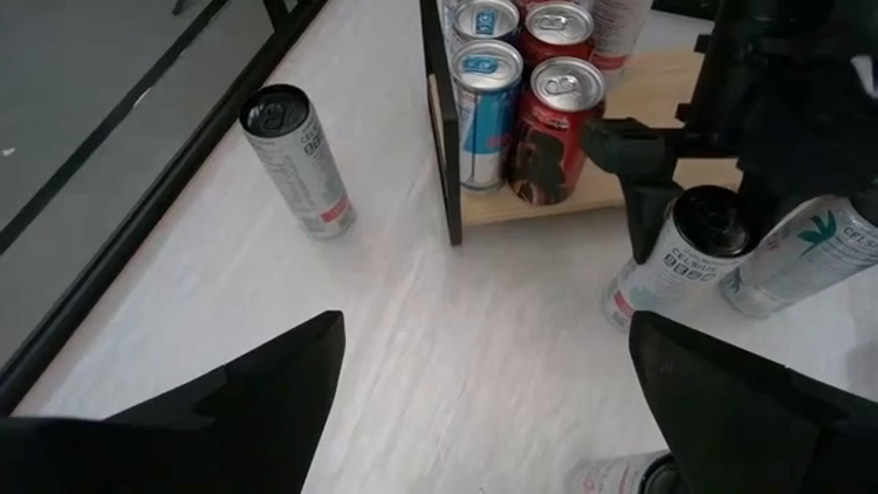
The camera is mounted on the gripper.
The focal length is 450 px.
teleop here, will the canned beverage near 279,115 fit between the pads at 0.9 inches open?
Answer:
no
